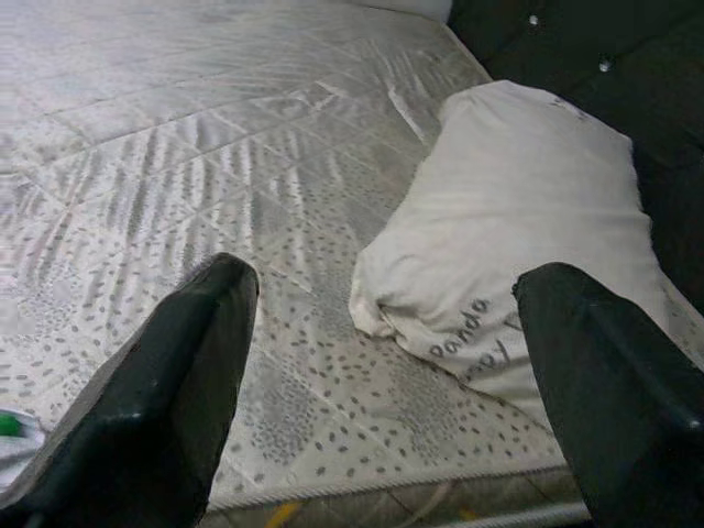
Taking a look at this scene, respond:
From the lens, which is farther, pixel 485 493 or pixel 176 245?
pixel 176 245

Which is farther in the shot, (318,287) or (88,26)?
(88,26)

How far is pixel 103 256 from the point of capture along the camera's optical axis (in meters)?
0.503

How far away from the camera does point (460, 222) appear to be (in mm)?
505

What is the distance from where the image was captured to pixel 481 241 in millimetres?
485

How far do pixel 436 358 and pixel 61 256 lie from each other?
427 mm

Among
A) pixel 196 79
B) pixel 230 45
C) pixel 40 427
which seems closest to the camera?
pixel 40 427

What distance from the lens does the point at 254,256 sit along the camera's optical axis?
1.829ft

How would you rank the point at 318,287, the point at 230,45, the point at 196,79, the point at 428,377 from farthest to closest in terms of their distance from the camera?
the point at 230,45
the point at 196,79
the point at 318,287
the point at 428,377

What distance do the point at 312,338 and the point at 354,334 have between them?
0.050 meters

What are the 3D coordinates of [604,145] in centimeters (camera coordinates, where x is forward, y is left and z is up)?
(66.9, -37.5, 17.1)

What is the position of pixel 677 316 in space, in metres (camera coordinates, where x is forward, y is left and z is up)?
(0.685, -0.494, -0.087)

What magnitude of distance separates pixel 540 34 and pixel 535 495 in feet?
3.237

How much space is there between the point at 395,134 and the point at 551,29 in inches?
18.58

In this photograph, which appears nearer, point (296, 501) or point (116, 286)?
point (296, 501)

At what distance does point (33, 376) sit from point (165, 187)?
0.962ft

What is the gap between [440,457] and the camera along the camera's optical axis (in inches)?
17.30

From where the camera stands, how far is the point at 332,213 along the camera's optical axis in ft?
2.147

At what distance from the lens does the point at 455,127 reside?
27.43 inches

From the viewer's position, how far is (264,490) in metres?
0.380

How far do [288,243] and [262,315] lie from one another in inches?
4.83

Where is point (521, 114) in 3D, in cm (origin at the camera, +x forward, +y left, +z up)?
(67.8, -25.4, 22.0)

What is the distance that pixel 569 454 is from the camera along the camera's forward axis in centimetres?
8.3
